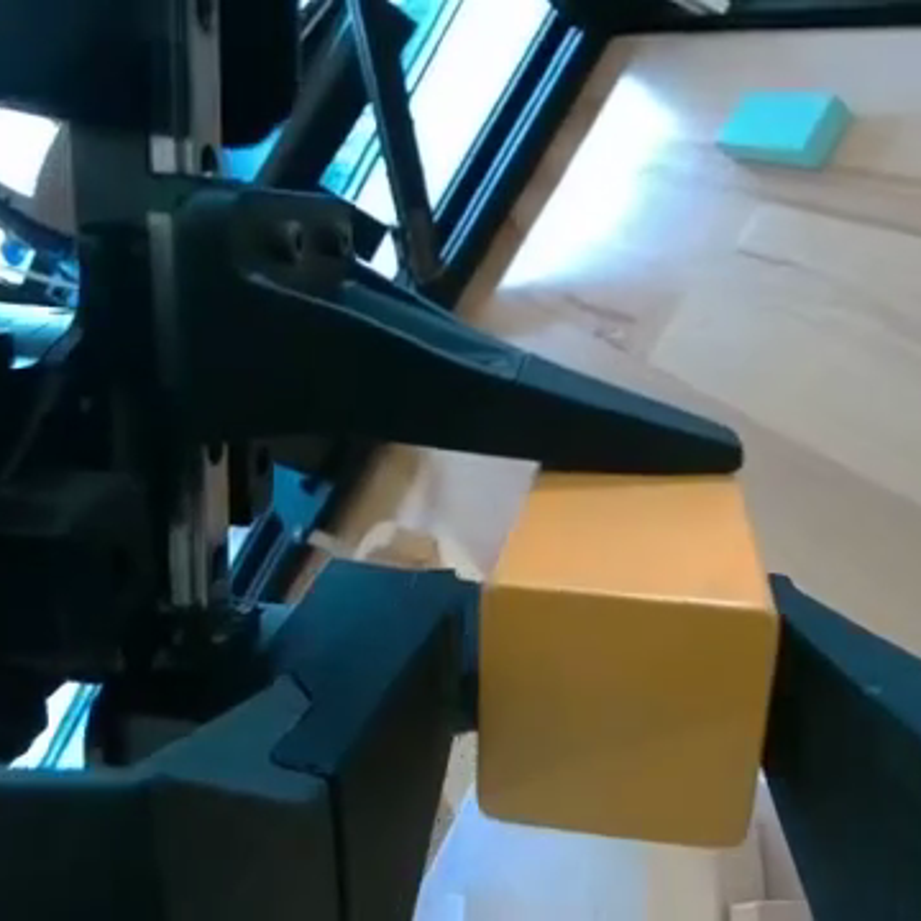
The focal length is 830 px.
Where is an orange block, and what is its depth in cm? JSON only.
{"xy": [630, 628], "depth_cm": 8.9}
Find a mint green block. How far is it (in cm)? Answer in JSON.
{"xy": [784, 129], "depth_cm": 40.8}
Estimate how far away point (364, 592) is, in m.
0.164
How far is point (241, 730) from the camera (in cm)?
6.5
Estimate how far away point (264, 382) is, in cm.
12.5
